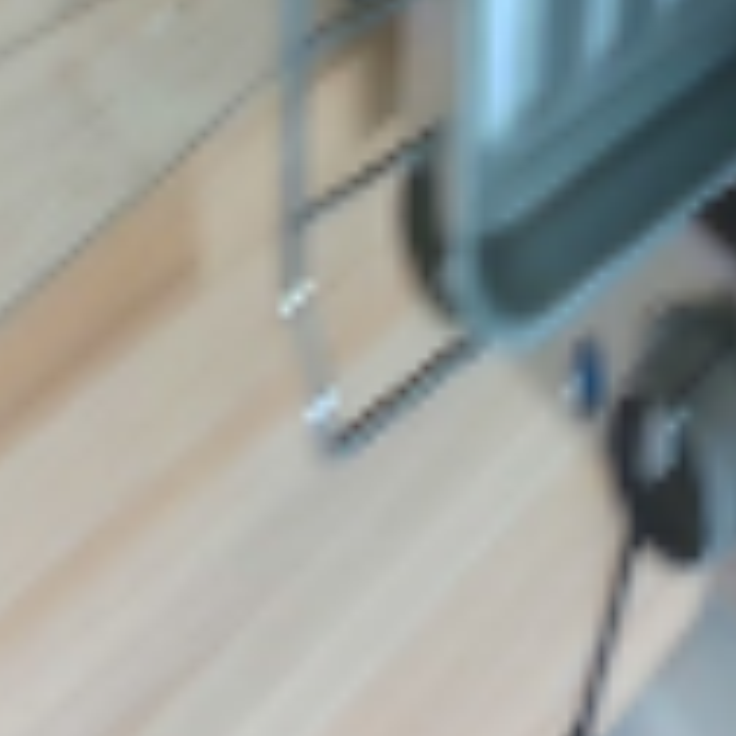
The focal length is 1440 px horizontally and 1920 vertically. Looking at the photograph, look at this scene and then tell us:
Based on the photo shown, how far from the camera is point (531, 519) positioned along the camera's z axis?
0.61 meters

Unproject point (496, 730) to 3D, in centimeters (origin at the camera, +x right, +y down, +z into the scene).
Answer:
(5.9, 12.4, 67.0)

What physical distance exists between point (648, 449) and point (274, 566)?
212 millimetres

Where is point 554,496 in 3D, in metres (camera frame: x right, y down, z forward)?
(0.079, 0.041, 0.614)

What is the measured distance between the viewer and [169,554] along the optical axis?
43.9 cm

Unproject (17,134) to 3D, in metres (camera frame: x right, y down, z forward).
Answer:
(-0.076, -0.038, 0.315)

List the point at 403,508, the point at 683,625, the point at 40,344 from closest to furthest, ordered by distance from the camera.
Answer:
the point at 40,344, the point at 403,508, the point at 683,625

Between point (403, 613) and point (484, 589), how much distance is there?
0.06 m

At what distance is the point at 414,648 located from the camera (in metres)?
0.58

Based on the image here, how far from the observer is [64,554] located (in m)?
0.41

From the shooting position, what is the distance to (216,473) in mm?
439

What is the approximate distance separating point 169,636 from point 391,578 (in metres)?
0.11

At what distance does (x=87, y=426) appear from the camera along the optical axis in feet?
1.27

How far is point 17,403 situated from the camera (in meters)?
0.37

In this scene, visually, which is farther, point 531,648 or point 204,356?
point 531,648

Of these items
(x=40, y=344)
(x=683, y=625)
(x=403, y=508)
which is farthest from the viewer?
(x=683, y=625)

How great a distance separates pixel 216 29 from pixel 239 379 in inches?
4.12

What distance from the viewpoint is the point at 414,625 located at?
1.870ft

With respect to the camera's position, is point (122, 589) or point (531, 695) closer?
point (122, 589)

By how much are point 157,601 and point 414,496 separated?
0.385 ft

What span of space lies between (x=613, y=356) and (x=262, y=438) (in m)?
0.15

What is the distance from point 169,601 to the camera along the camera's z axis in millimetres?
448

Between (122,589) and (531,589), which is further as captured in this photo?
(531,589)
